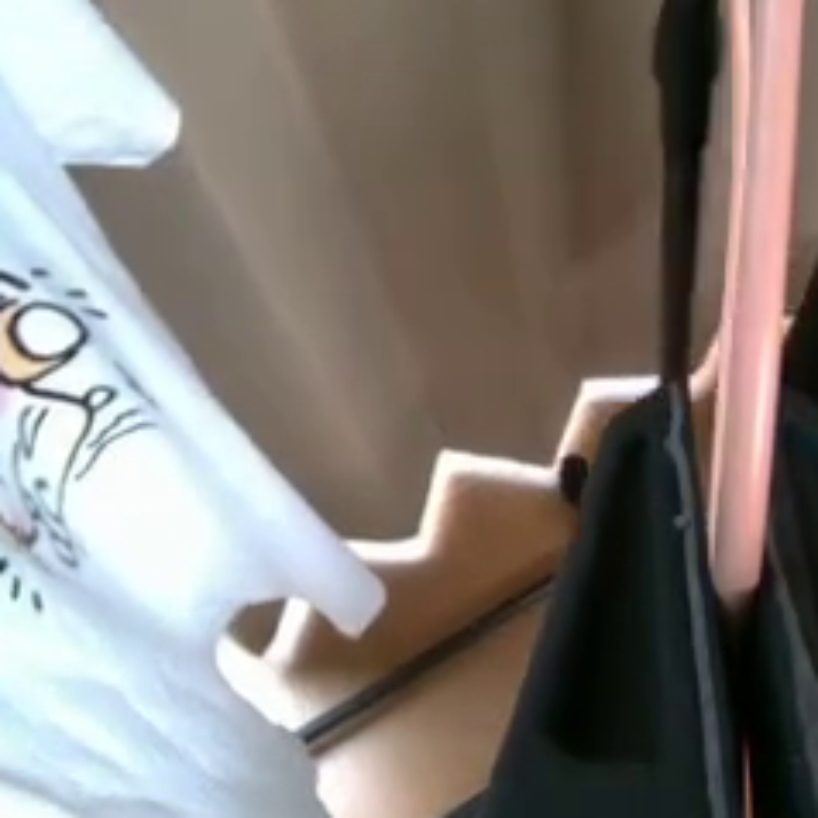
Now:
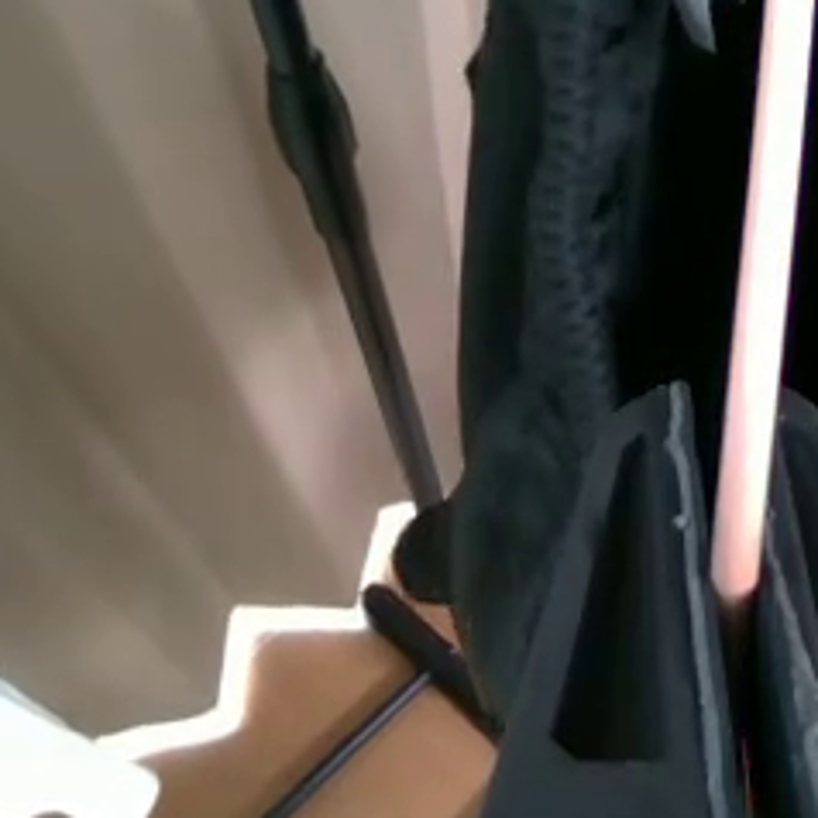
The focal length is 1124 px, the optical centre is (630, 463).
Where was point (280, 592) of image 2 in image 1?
[486, 444]
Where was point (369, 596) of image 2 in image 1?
[566, 465]
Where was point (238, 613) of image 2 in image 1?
[445, 456]
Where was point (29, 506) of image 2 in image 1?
[320, 328]
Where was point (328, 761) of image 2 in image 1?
[506, 606]
